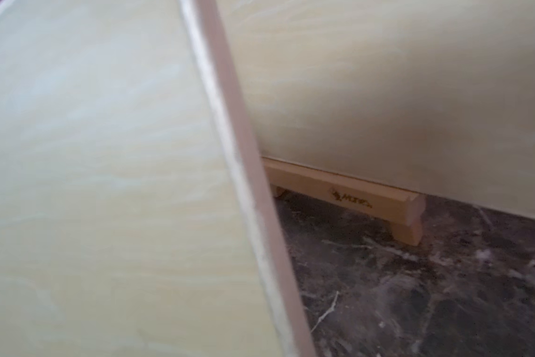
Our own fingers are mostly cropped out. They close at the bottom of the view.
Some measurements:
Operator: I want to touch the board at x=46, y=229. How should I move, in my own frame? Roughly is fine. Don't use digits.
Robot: Left sixty-five millimetres / up thirty-three millimetres / forward ten millimetres.
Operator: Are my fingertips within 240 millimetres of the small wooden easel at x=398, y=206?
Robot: Yes.
